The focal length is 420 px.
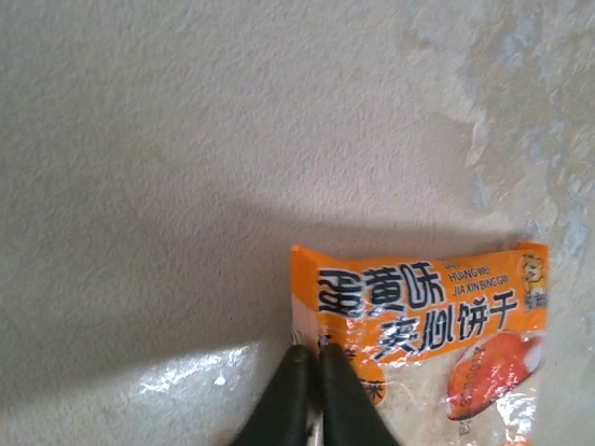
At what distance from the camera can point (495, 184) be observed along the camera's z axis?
0.121m

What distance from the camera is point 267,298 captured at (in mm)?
102

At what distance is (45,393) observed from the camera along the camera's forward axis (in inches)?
3.45

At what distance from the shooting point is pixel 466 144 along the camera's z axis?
0.371ft

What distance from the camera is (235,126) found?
0.288 ft

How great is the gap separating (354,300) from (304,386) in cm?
2.2

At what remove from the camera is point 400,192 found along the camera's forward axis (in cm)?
10.9

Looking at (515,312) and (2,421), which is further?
(515,312)

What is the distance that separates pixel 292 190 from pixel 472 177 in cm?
5.5

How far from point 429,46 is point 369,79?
1.9cm

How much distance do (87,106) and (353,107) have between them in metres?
0.055

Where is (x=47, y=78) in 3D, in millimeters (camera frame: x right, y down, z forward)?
(-43, -25, 73)

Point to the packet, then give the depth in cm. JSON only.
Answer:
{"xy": [432, 358], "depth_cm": 10.2}

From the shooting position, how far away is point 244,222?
9.4 centimetres

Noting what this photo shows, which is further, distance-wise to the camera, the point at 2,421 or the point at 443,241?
the point at 443,241

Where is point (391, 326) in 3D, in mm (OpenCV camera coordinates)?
(21, 23, 93)

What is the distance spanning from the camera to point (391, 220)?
0.110m

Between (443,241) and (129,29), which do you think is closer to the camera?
(129,29)
